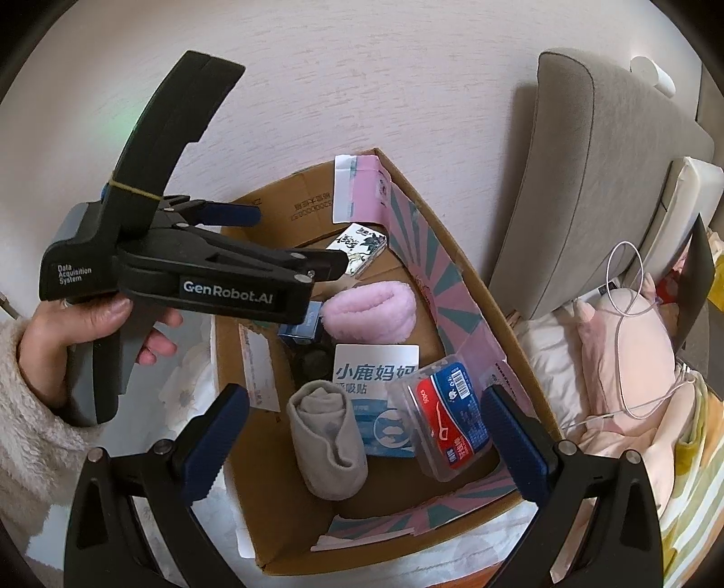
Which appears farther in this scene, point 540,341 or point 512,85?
point 540,341

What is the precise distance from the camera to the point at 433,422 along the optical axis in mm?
160

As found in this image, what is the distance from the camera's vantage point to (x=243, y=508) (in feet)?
0.317

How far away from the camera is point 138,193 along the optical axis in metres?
0.085

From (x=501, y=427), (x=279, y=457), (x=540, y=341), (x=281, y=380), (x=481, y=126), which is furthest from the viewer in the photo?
(x=540, y=341)

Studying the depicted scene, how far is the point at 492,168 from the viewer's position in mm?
311

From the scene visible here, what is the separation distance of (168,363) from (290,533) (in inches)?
10.44

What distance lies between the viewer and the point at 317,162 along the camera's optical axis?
0.256 m

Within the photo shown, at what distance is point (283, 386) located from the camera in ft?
0.638

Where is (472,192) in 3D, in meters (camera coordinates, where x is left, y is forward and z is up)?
(-0.148, 0.338, 0.147)

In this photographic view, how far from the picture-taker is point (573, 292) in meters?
0.492

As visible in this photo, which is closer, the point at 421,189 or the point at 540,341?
the point at 421,189

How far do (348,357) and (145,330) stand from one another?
14.0cm

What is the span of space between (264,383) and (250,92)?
239mm

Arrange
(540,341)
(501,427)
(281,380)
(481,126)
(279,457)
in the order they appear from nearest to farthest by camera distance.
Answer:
1. (501,427)
2. (279,457)
3. (281,380)
4. (481,126)
5. (540,341)

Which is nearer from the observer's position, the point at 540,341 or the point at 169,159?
the point at 169,159

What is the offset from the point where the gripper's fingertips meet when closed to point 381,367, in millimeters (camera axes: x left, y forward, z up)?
(-12, 67, -11)

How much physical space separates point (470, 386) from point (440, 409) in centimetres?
2.7

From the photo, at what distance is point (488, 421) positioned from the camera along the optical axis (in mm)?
96

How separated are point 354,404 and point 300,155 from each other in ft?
0.758

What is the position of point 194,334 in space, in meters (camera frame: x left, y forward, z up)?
(0.200, 0.286, -0.040)

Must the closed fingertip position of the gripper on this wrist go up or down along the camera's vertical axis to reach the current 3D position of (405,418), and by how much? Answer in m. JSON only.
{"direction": "down", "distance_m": 0.041}

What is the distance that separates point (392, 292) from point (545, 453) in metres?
0.163

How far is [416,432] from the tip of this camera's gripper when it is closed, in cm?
6.7

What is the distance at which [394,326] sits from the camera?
0.684 feet

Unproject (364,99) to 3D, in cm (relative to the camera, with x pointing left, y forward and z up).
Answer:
(-0.1, 21.2, 18.8)

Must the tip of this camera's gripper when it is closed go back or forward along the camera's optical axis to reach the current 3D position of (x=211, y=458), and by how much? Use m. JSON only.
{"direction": "back", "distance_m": 0.059}
